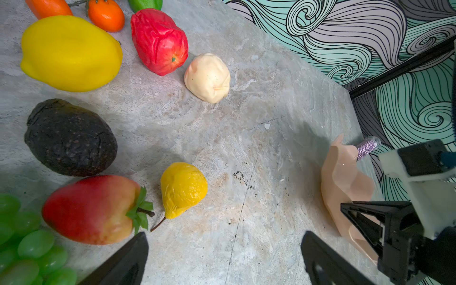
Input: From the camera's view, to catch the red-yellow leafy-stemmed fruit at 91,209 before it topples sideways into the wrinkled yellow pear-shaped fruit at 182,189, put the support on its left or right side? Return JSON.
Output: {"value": "right"}
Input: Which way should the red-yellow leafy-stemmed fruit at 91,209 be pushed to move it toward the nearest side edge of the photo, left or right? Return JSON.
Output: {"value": "left"}
